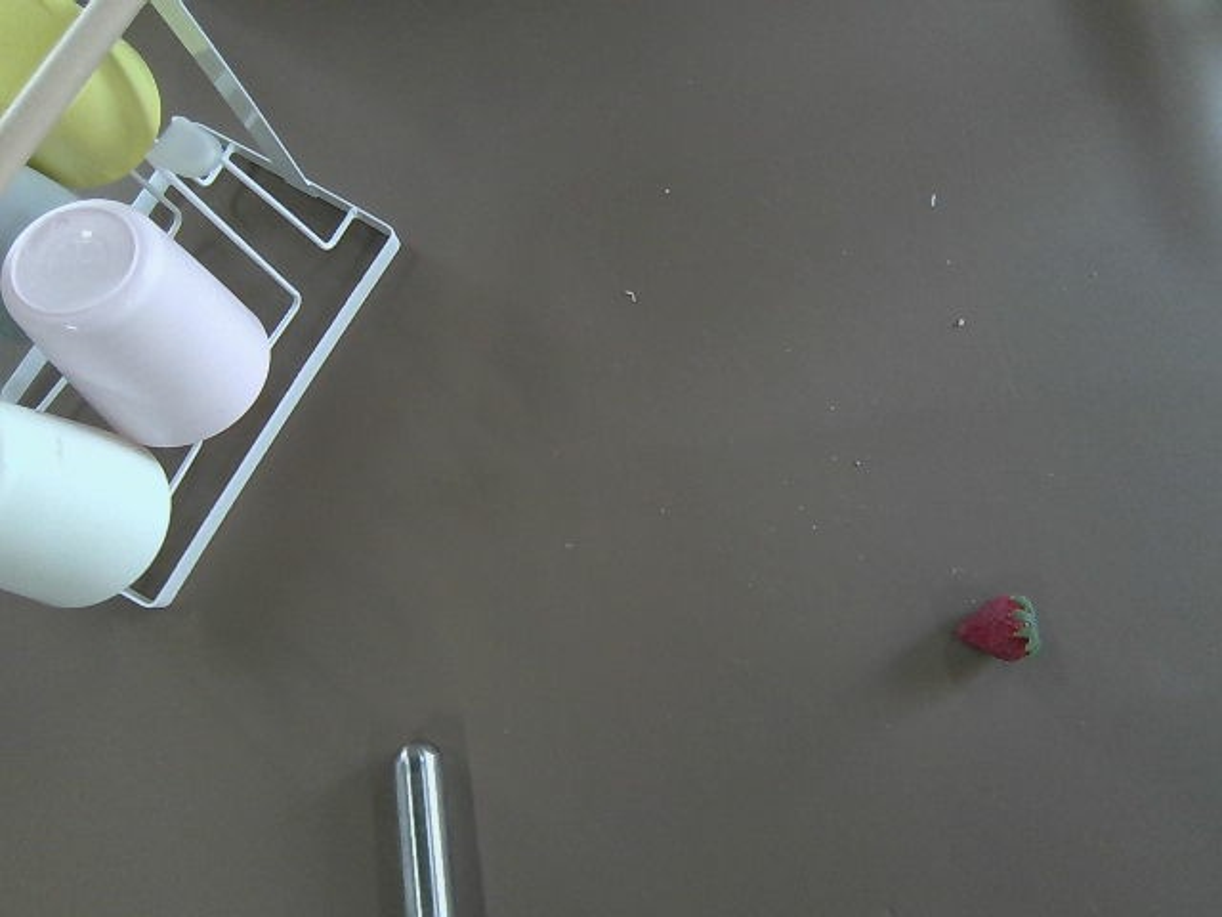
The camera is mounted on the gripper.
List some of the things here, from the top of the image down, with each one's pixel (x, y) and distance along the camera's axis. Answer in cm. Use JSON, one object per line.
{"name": "silver metal rod", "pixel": [71, 62], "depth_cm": 29.7}
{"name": "light pink cup", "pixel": [159, 346], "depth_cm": 32.8}
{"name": "white dish rack", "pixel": [207, 480], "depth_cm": 45.9}
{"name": "white cup", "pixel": [84, 509], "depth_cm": 32.8}
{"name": "red strawberry", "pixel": [1003, 627], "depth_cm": 42.2}
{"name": "silver metal rod", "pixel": [421, 814], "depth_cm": 41.6}

